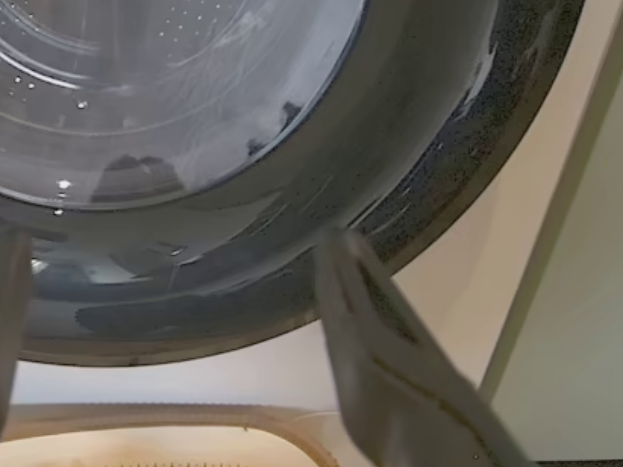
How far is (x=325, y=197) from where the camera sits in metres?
0.425

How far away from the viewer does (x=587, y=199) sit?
1.652ft

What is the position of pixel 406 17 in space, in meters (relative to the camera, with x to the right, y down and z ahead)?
(0.048, -0.108, 0.376)

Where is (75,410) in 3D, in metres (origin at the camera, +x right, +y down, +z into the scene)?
(-0.173, 0.131, 0.543)

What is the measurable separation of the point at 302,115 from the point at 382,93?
0.046 metres

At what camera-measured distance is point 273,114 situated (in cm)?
41.8

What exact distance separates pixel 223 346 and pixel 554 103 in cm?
23.9

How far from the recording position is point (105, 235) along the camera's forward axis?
0.429 m

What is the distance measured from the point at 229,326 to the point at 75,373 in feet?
0.482

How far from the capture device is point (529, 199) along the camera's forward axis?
494 millimetres

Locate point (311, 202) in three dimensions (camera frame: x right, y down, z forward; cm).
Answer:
(-0.1, -1.7, 42.6)

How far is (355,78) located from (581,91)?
142 mm

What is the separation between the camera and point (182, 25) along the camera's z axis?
0.398 metres

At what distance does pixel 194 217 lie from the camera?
1.417 feet

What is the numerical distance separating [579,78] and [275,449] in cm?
32.5

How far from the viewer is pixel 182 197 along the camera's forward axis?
432 millimetres

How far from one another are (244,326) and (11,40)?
0.214 m

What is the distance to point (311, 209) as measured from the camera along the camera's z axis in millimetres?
427
